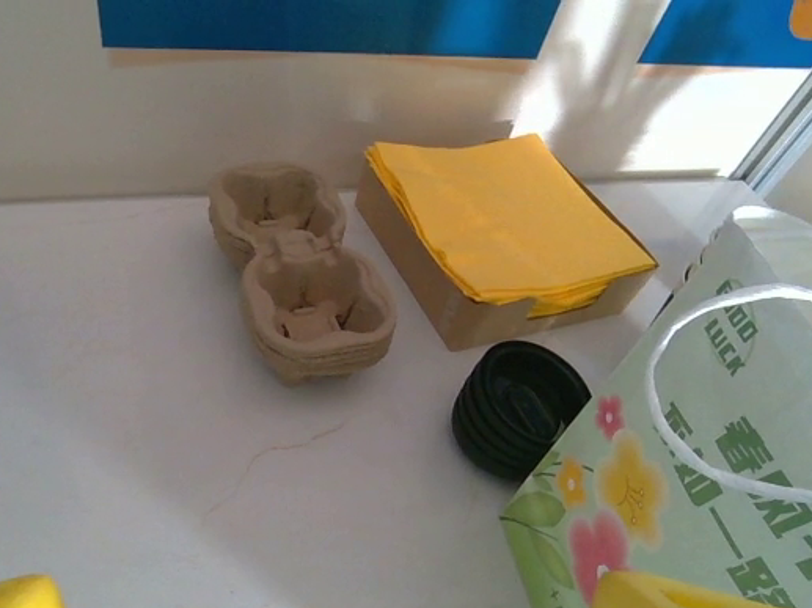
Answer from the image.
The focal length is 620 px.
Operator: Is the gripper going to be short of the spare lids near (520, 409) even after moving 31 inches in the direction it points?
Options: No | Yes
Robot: No
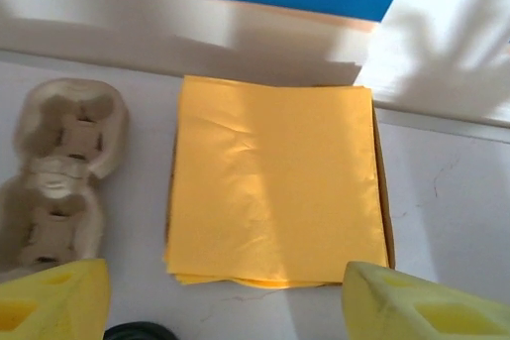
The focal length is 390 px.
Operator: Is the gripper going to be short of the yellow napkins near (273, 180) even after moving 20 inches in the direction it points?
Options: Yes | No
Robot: No
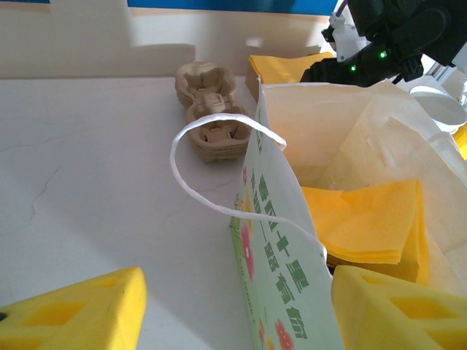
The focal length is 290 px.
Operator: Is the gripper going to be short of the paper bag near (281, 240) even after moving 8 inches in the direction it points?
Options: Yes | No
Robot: No
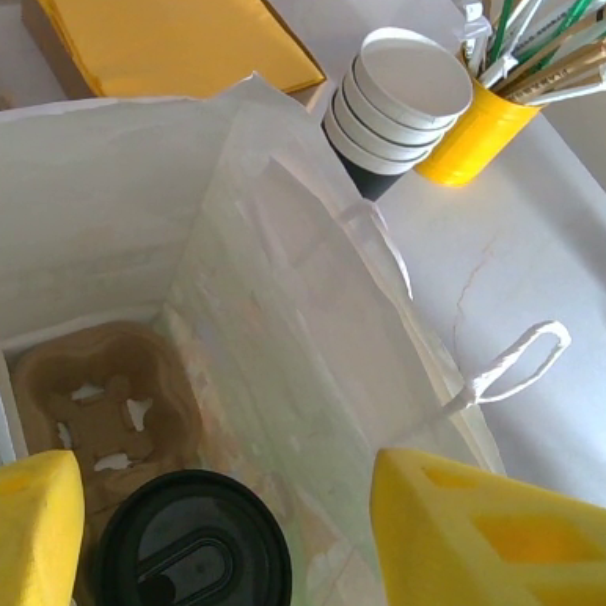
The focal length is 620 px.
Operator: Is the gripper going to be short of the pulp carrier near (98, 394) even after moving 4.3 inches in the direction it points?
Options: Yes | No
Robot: Yes
